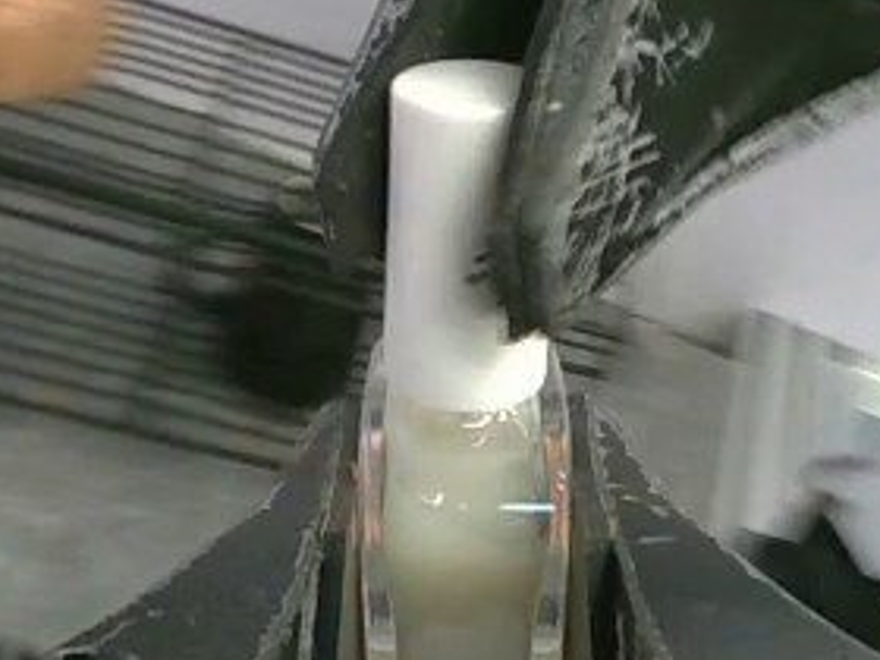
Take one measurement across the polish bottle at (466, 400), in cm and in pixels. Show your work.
True span: about 2.0 cm
Edge pixels: (366, 400), (564, 400)
Apparent span = 564 - 366 = 198 px
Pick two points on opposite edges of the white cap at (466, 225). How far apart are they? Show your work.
True span: about 3.3 cm
Edge pixels: (466, 61), (466, 410)
Apparent span = 410 - 61 = 349 px
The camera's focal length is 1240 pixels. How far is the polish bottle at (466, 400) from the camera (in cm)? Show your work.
Distance from the camera = focal length * true span / apparent span = 1240 * 2.0 / 198 = 12.5 cm
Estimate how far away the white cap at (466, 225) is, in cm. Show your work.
Distance from the camera = focal length * true span / apparent span = 1240 * 3.3 / 349 = 11.7 cm
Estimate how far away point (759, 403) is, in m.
0.822
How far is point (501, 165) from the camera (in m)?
0.110
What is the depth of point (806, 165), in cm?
81.7
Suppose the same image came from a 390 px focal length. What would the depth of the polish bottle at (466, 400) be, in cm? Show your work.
Distance from the camera = focal length * true span / apparent span = 390 * 2.0 / 198 = 3.9 cm
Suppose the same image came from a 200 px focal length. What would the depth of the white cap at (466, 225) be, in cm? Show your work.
Distance from the camera = focal length * true span / apparent span = 200 * 3.3 / 349 = 1.9 cm
